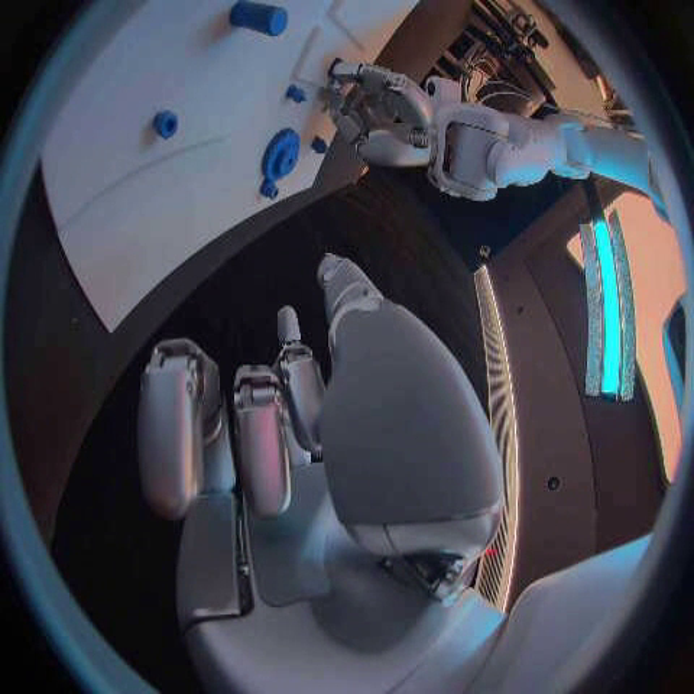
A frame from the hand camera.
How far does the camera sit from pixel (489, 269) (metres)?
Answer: About 2.050 m
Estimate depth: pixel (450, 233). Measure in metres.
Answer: About 2.127 m
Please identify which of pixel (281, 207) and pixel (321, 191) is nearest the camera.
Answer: Pixel (281, 207)
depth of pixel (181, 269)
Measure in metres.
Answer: About 0.183 m
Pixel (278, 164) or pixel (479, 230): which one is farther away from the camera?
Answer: Pixel (479, 230)
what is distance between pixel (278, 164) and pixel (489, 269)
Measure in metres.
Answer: About 2.801 m
